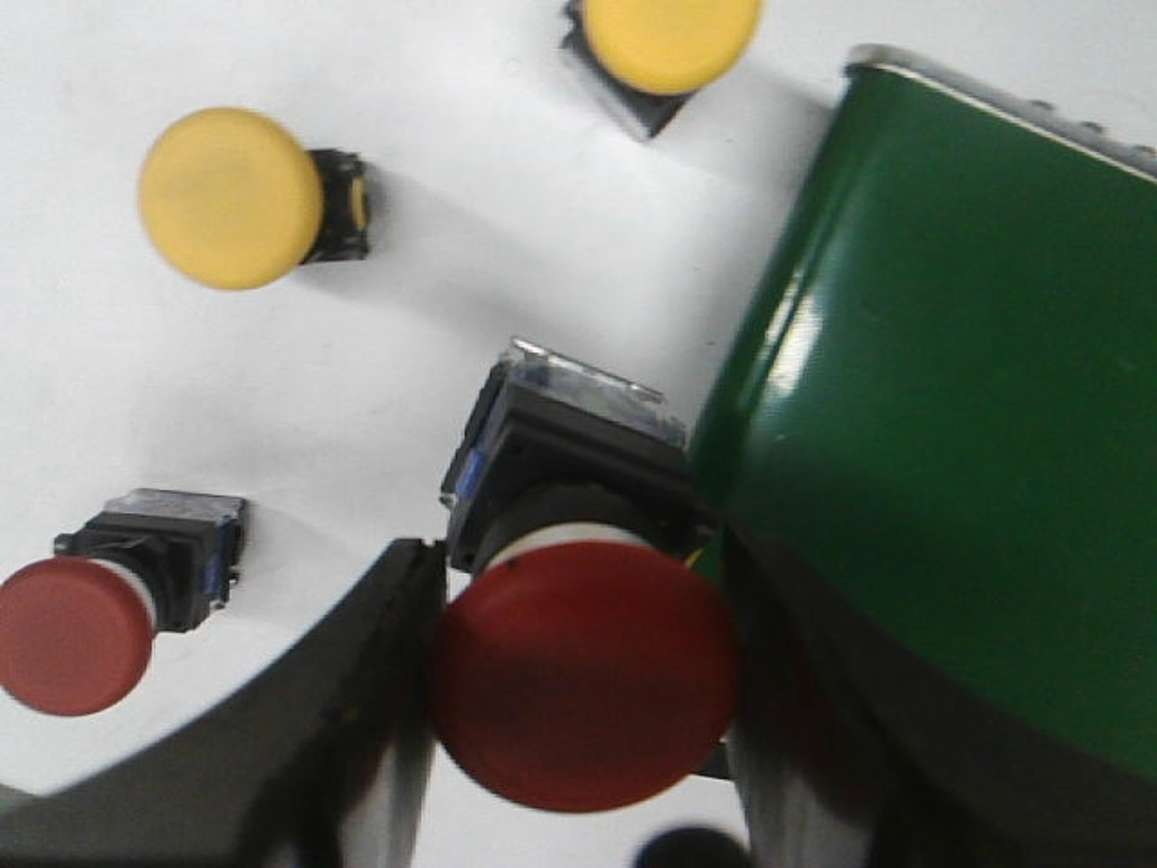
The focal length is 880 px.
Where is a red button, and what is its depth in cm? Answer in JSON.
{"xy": [584, 664], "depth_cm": 10.4}
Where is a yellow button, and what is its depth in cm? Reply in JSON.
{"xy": [230, 190], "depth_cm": 19.1}
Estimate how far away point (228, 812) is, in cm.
6.1
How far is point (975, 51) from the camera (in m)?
0.266
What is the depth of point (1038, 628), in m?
0.226
